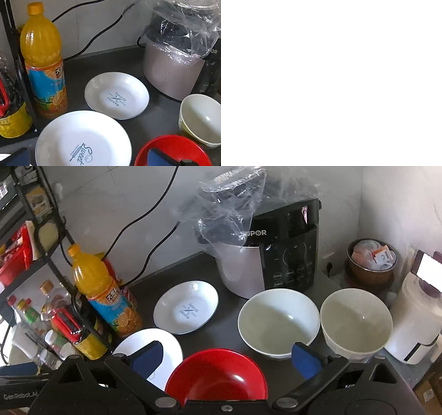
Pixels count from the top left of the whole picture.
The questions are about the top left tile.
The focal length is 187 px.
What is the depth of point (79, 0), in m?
0.451
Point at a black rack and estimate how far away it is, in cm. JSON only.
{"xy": [3, 0], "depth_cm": 23.3}
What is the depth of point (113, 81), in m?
0.553
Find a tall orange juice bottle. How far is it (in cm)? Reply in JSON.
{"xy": [44, 58], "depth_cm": 33.9}
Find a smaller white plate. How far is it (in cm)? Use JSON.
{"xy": [116, 98], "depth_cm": 52.3}
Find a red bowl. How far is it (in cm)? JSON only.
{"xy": [191, 151], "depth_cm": 34.4}
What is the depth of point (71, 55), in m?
0.579
